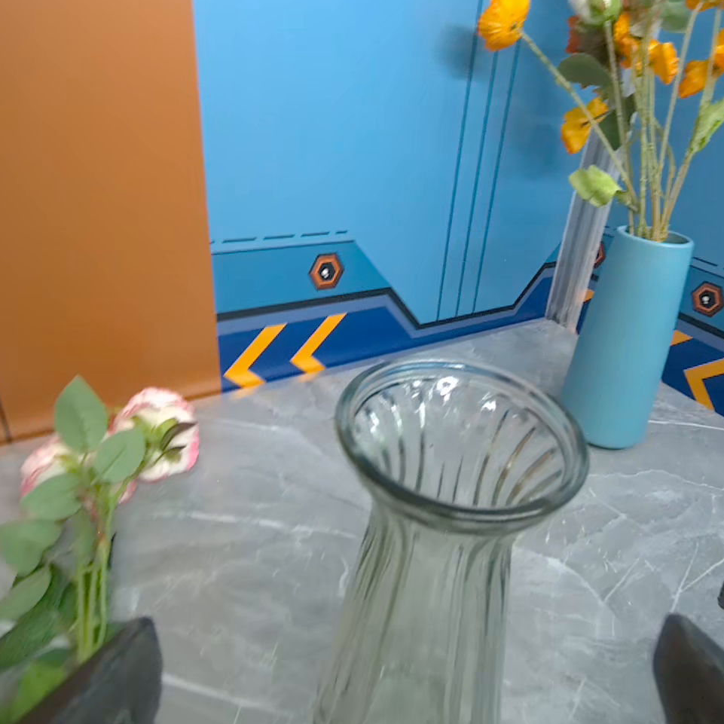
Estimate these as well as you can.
Question: If something struck the leaf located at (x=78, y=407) on its right as seen in the photo, would the leaf move toward the middle or the edge of the frame?
Answer: the edge

Question: Is the left half of the image free of the pink bloom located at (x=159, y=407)?
Answer: no

Question: Swiping the pink bloom toward the gripper: right or left, from the camera's view?
Answer: right

Question: In the camera image, if the gripper moves a little to the left, is it moving toward or away from the leaf?
Answer: toward

